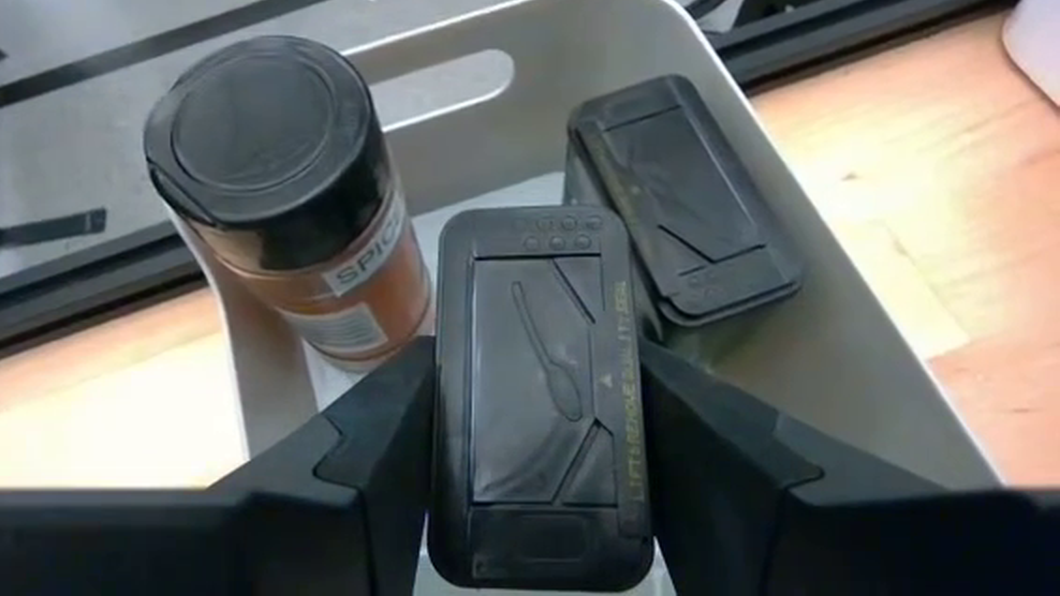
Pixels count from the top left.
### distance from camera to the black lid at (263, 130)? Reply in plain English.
In this image, the depth of the black lid at (263, 130) is roughly 11.1cm.

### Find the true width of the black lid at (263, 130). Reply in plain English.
Width-wise, the black lid at (263, 130) comes in at 4.5cm.

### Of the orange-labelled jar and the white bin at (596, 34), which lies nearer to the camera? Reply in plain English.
When the orange-labelled jar and the white bin at (596, 34) are compared by distance to the camera, the closer is the orange-labelled jar.

